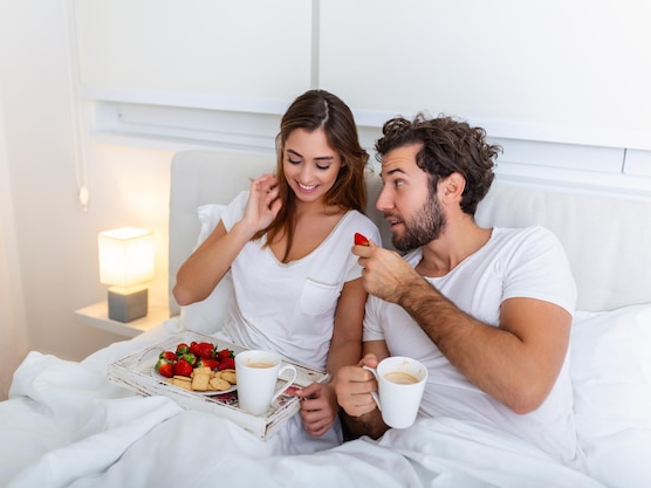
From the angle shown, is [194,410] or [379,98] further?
[379,98]

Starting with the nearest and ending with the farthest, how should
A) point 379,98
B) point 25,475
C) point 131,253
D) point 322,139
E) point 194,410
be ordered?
point 25,475 < point 194,410 < point 322,139 < point 379,98 < point 131,253

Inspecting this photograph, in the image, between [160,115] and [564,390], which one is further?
[160,115]

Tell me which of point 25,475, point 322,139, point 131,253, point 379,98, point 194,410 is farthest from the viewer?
point 131,253

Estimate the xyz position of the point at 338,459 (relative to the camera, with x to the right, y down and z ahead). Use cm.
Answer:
(3, 42, 125)

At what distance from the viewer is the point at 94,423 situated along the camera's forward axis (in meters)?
1.33

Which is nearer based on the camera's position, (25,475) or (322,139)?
(25,475)

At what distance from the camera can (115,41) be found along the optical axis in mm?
2433

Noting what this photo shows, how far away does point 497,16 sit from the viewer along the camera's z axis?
1708 millimetres

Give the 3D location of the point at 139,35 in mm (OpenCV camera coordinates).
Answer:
(-679, -763, 2377)

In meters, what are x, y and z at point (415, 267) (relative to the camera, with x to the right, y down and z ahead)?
(0.22, 0.06, 1.62)

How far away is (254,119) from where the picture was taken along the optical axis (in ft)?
7.39

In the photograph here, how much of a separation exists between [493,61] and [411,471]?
110cm

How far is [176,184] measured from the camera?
2133 mm

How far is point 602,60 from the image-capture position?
5.28 ft

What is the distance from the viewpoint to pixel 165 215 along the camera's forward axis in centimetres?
252

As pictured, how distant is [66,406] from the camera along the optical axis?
56.0 inches

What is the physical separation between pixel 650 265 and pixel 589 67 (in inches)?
20.6

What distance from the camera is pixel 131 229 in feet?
8.28

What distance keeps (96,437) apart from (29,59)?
6.32 ft

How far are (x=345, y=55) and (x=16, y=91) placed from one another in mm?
1489

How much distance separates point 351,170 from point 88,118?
139 centimetres

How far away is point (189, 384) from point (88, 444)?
0.26 m
